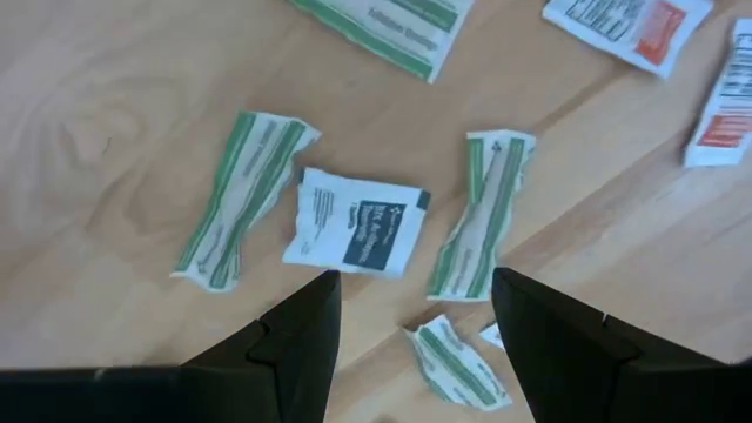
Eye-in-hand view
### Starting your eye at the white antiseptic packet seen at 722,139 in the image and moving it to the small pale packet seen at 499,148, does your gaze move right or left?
Left.

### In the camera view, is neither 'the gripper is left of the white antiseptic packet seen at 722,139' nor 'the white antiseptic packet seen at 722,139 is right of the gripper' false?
Yes.

